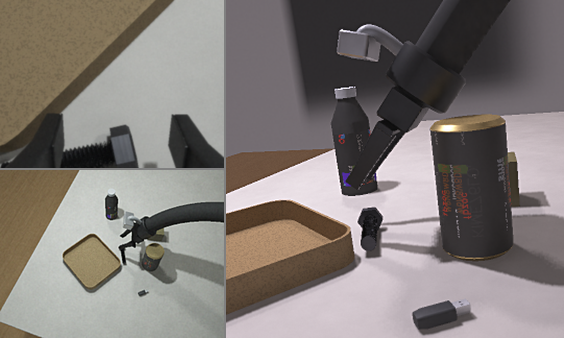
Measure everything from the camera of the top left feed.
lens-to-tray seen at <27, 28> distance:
20.4 centimeters
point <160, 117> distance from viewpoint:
18.5 centimeters
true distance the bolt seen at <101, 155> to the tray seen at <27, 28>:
10.5 centimeters
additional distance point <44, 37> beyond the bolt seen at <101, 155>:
3.8 centimeters
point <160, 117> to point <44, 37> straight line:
9.6 centimeters
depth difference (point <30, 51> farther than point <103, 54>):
2.6 centimeters
